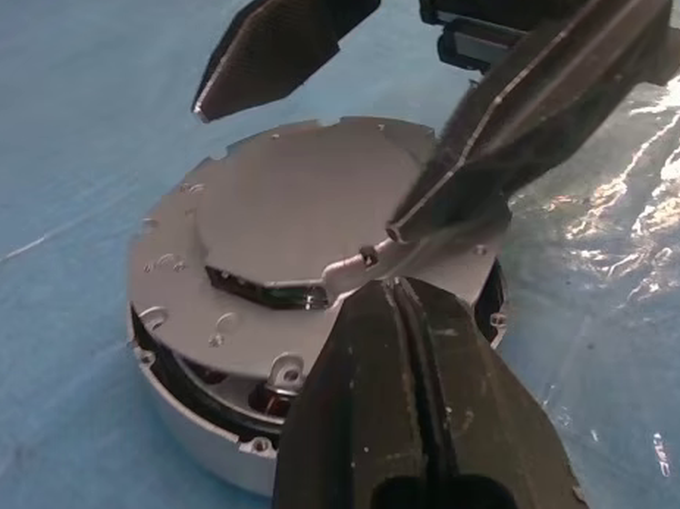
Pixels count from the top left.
Distance of the spot at <65, 206> from the lens? -> 21.4 centimeters
Which sits in front relative to the camera, the spot at <623, 263> or the spot at <335, 242>? -> the spot at <335, 242>
distance from camera to the spot at <100, 327>? -> 17.4 centimeters
The spot at <466, 329> or the spot at <223, 263>, farther from camera? -> the spot at <223, 263>
Is the spot at <84, 172> less than 10 centimeters out from the lens? -> no
Find the distance between the spot at <65, 206> and the spot at <100, 327>. -> 6.4 centimeters
